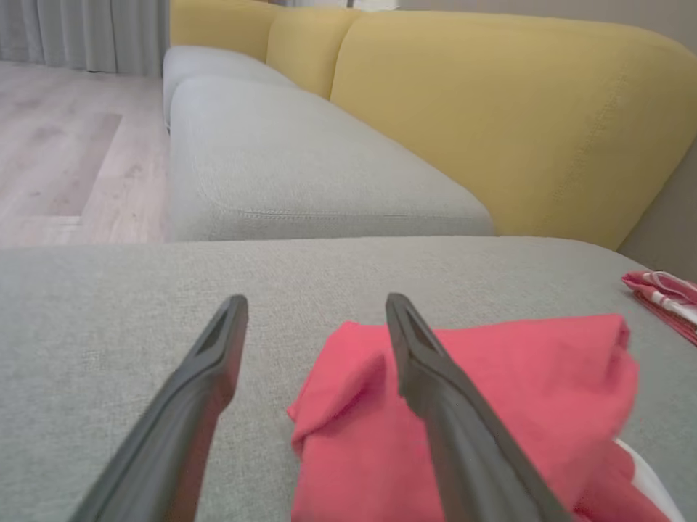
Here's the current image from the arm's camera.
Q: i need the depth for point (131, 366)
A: 0.180 metres
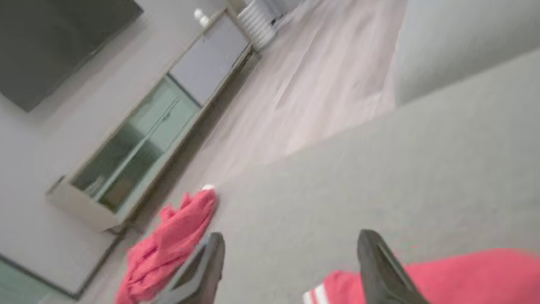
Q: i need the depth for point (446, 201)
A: 0.226 metres
